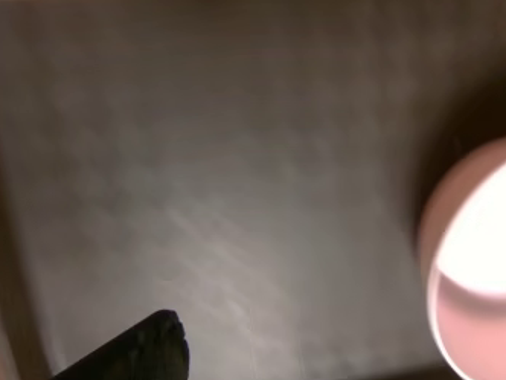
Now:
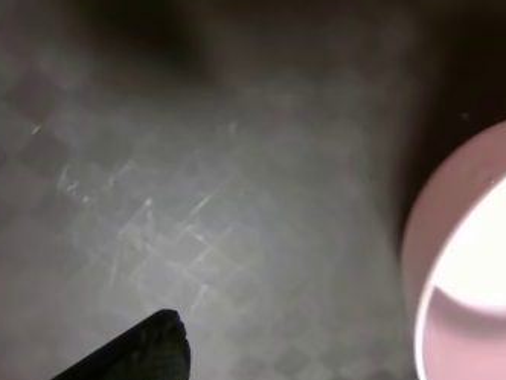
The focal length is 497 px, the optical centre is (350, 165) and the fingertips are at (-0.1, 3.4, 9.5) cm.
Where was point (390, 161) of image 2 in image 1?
[404, 182]
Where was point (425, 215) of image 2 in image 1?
[431, 221]
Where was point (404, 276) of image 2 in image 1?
[421, 272]
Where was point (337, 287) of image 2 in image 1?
[370, 283]
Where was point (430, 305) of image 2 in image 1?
[440, 290]
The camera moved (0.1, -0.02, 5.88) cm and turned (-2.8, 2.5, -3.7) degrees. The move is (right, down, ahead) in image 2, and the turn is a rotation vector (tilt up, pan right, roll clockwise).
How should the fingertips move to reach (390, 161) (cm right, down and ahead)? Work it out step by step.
Match in image 1: (404, 182)
Lens distortion: small
With the camera's turn undone = (404, 182) rotated by (2.8, -2.5, 3.7) degrees = (382, 160)
Parallax in x = 382 - 390 = -8 px, too small to triangulate
Estimated depth ≈ 17.1 cm
Right of the camera = (x - centre x) · depth / focal length = (390 - 350) · 17.1 / 497 = 1.4 cm
Down from the camera = (y - centre y) · depth / focal length = (161 - 165) · 17.1 / 497 = -0.1 cm
From the fingertips = (right, down, depth) - fingertips = (1.4, -0.1, 17.1) - (-0.1, 3.4, 9.5) = (1.5, -3.5, 7.6) cm
If I closed now, would that point be between the fingertips? no
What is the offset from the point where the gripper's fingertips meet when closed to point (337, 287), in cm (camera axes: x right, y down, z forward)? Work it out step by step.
Match in image 1: (370, 283)
Lens distortion: small
With the camera's turn undone = (370, 283) rotated by (2.8, -2.5, 3.7) degrees = (341, 258)
Parallax in y = 258 - 287 = -29 px
Pixels from centre = 258 - 165 = 93 px
Depth = (focal length · move down - pixels from centre · move ahead) / parallax = (497 · (-0.02) - 93 · 5.88) / (-29) = (-9.94 - 546.84) / (-29) = -556.78 / (-29) = 19.2 cm
Right of the camera = (x - centre x) · depth / focal length = (337 - 350) · 19.2 / 497 = -0.5 cm
Down from the camera = (y - centre y) · depth / focal length = (287 - 165) · 19.2 / 497 = 4.7 cm
From the fingertips = (right, down, depth) - fingertips = (-0.5, 4.7, 19.2) - (-0.1, 3.4, 9.5) = (-0.4, 1.3, 9.7) cm
If I closed now, would that point be between the fingertips? no
